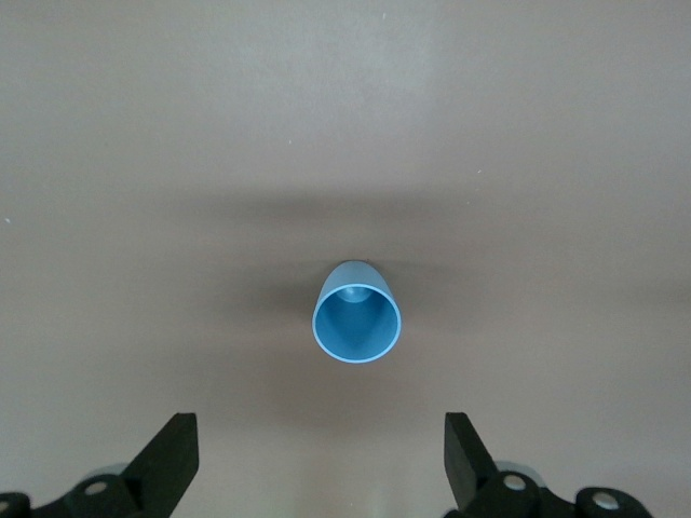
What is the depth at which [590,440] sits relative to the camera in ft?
1.81

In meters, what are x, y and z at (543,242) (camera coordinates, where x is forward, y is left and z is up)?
(0.456, -0.213, 0.023)

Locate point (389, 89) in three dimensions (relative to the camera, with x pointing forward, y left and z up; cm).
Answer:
(39.9, -3.9, 16.7)

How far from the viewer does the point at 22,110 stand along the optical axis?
0.40 meters

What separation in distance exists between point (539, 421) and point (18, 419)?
66.0 cm

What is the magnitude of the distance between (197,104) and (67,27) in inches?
4.97

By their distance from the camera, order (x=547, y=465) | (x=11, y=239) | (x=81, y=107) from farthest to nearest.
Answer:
(x=547, y=465) > (x=11, y=239) > (x=81, y=107)

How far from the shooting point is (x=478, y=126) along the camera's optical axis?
413 mm

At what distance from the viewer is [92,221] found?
437 millimetres

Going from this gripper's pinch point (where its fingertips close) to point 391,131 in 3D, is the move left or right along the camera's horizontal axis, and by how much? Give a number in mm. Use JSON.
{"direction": "right", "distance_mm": 52}

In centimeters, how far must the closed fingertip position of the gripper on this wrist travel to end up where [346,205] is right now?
30.0

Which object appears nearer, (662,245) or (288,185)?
(288,185)

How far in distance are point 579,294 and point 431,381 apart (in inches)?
7.90

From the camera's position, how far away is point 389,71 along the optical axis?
394 millimetres

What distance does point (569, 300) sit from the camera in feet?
1.58

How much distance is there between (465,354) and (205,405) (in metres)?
0.33

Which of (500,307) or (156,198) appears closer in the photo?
(156,198)

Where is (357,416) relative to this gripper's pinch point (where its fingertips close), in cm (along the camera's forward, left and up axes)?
(36.5, -2.2, -13.1)

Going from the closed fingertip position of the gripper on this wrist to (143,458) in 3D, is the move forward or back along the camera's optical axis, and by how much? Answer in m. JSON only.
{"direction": "back", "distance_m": 0.046}

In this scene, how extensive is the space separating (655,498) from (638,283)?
1.141ft

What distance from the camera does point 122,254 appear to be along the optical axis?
0.45m

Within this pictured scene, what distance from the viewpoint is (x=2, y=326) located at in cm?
47.5

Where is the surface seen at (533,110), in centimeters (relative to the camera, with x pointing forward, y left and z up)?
(40.9, -18.2, 15.1)

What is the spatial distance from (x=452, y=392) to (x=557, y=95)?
352 mm

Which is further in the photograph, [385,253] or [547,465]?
[547,465]

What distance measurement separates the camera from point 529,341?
49.9 centimetres

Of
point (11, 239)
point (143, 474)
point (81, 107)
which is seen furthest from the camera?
point (11, 239)
